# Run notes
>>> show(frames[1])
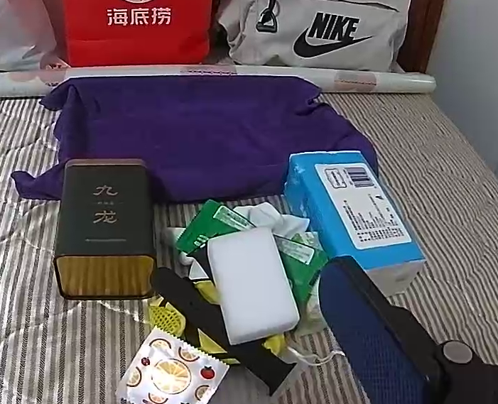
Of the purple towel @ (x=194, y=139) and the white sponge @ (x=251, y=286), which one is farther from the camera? My answer is the purple towel.
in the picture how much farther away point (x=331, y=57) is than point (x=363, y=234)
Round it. That's about 29 cm.
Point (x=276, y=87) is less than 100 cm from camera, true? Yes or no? yes
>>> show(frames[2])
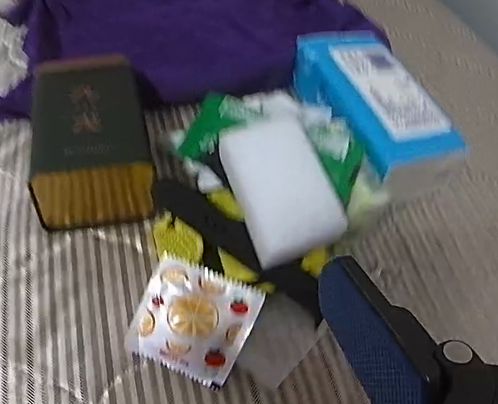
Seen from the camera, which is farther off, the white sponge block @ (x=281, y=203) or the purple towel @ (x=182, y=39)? My answer is the purple towel.
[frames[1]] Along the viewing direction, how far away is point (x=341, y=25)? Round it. Depth: 66 cm.
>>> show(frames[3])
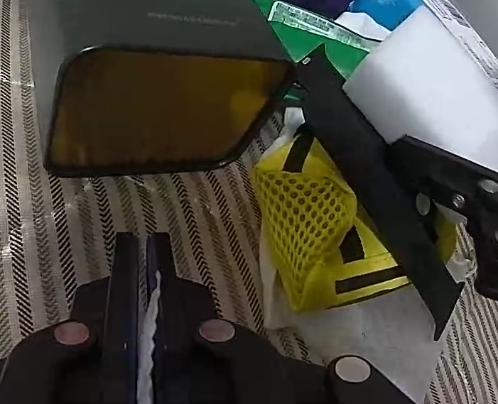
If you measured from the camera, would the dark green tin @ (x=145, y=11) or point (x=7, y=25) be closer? The dark green tin @ (x=145, y=11), I think.
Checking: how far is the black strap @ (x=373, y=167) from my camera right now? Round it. 16 cm, roughly.
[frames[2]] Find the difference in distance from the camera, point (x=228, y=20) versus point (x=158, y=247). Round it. 20 cm farther.
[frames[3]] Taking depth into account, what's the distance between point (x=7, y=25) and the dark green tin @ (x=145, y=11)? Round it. It comes to 10 cm.
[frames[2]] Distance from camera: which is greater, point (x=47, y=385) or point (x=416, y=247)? I think point (x=416, y=247).
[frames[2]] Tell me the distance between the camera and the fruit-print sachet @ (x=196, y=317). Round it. 24 cm from the camera.
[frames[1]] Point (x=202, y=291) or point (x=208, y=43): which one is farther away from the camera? The more distant is point (x=208, y=43).
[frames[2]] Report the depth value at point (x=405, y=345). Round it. Somewhere near 8 cm.
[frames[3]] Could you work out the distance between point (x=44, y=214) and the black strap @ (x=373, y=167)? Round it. About 12 cm, straight-line.
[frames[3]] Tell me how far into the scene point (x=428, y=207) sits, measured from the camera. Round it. I'd say 18 cm.
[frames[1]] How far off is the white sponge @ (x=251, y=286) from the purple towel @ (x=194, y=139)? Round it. Best guess: 27 cm.
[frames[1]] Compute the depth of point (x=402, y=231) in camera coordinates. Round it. About 40 cm from the camera.
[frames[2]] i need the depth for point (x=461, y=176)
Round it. Looks like 38 cm.
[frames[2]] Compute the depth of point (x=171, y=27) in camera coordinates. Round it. It's roughly 46 cm from the lens.
